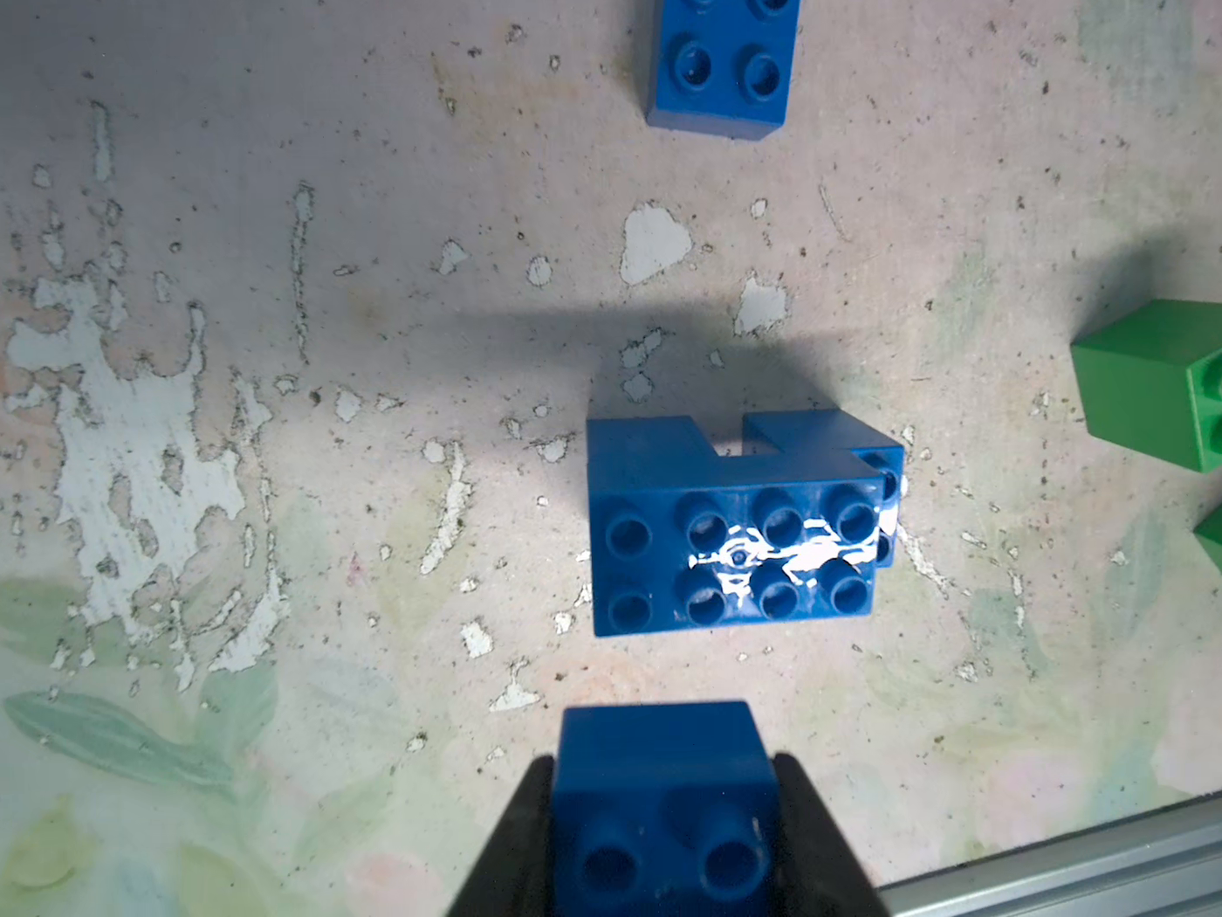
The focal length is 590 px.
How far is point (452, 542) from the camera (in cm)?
17.5
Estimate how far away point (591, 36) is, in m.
0.145
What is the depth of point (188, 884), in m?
0.193
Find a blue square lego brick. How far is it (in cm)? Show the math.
Location: (725, 5)
Edges: (654, 32), (794, 51)
Size in pixels = sqrt((794 - 654)^2 + (51 - 32)^2) = 141 px
True size: about 3.2 cm
Distance = focal length * true size / size in pixels = 590 * 3.2 / 141 = 13.4 cm
